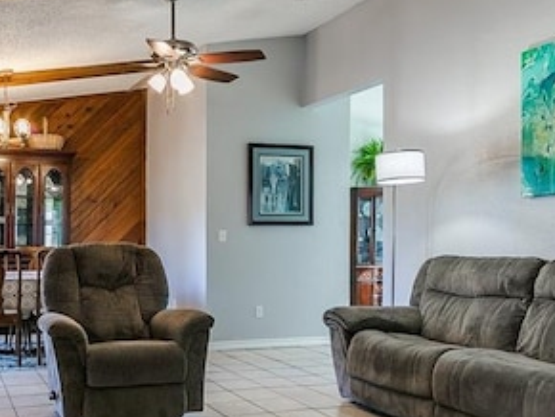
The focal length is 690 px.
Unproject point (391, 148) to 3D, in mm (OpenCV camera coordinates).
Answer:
(879, -482, 5759)

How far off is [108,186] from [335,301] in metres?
3.08

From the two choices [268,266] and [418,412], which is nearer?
[418,412]

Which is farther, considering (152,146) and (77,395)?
(152,146)

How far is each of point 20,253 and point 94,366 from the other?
2.38 meters

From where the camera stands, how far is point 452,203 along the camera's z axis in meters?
5.13

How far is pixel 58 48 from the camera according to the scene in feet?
18.5

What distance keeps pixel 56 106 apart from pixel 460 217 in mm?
4974

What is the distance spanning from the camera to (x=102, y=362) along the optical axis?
141 inches

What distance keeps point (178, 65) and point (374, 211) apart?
4.01 meters

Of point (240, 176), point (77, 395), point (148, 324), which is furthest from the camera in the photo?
point (240, 176)

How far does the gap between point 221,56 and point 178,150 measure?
2.32 metres

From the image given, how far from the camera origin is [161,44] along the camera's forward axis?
15.8 ft

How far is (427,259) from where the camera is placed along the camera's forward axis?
5.31 meters

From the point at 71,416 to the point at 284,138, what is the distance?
3911 millimetres

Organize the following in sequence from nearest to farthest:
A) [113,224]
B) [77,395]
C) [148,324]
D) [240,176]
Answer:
[77,395] → [148,324] → [240,176] → [113,224]

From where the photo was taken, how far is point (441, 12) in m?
5.25

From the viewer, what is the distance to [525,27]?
14.9 ft

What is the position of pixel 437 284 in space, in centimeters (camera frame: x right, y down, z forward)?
(99, 48, 462)

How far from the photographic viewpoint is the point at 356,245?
823cm

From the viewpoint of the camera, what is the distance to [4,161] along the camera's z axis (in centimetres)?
749

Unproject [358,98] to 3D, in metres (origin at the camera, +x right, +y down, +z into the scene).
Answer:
(0.99, -1.40, 9.09)

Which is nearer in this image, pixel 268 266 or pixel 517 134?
pixel 517 134
